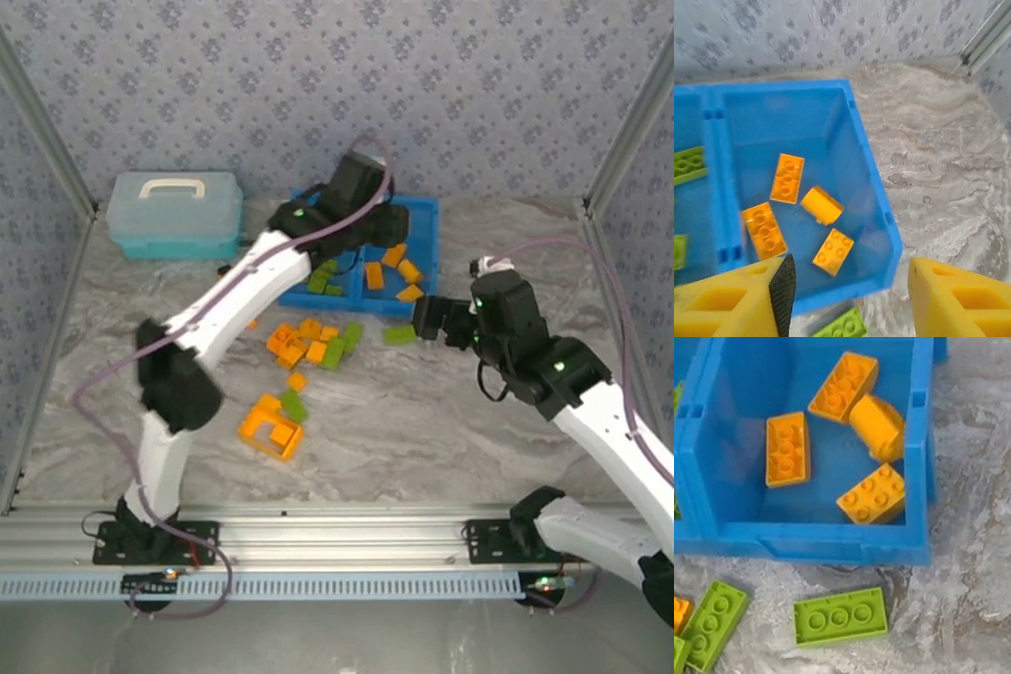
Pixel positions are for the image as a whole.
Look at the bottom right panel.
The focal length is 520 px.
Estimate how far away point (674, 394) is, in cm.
48.3
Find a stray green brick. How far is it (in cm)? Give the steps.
Pixel: (842, 616)
Endpoints: (795, 625), (885, 609)
Apparent span = sqrt((885 - 795)^2 + (625 - 609)^2) = 91 px
Actual span: about 6.4 cm
Distance = focal length * actual span / apparent span = 520 * 6.4 / 91 = 36.6 cm
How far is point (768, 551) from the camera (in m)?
0.361
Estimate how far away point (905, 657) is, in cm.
34.4
